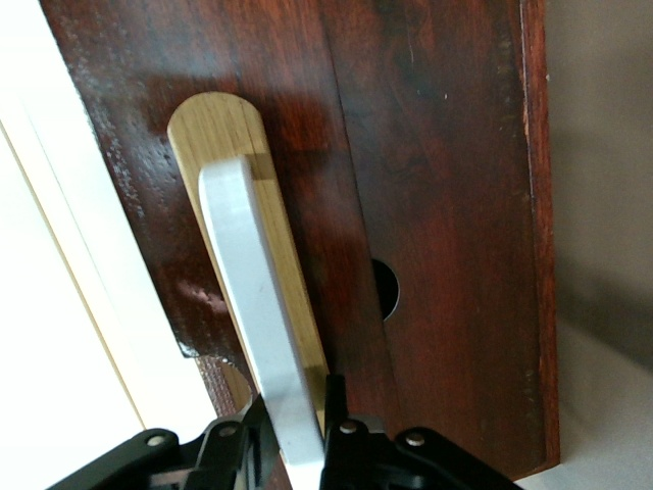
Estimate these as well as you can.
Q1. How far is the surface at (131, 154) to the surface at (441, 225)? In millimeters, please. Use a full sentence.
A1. Measured in 3D, the distance from the surface at (131, 154) to the surface at (441, 225) is 149 millimeters.

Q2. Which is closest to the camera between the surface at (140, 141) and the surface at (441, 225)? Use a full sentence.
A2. For the surface at (140, 141) versus the surface at (441, 225), closer to the camera is the surface at (140, 141).

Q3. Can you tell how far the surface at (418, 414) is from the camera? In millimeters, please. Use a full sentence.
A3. In camera coordinates, the surface at (418, 414) has a depth of 247 millimeters.

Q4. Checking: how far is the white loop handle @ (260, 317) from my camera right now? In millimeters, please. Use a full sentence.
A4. The white loop handle @ (260, 317) is at a depth of 114 millimeters.

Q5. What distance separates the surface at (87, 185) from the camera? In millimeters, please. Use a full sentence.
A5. The scene depth at the surface at (87, 185) is 185 millimeters.

